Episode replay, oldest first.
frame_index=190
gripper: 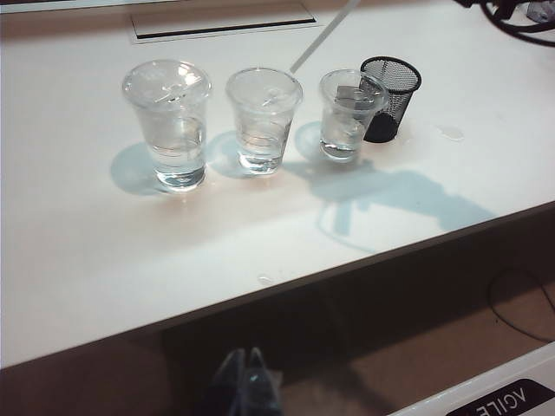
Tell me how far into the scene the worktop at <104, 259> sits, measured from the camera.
18.1in or so.
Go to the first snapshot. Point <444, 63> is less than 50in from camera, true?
Yep
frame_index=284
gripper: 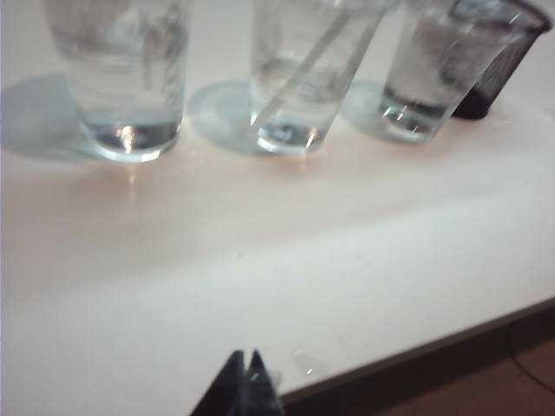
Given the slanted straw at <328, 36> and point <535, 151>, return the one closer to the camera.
The slanted straw at <328, 36> is closest.
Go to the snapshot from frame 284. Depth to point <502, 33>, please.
Point <502, 33> sits about 11.0in away.
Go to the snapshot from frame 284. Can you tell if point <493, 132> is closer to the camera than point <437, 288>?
Nope
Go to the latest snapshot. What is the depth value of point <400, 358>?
Estimated at 8.4in.
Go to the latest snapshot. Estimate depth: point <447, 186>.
12.5in from the camera.
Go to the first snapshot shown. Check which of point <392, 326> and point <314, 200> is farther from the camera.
Point <392, 326>, I'd say.
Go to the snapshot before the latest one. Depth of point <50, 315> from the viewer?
Point <50, 315> sits about 16.3in away.
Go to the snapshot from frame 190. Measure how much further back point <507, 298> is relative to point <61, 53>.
25.3in behind.
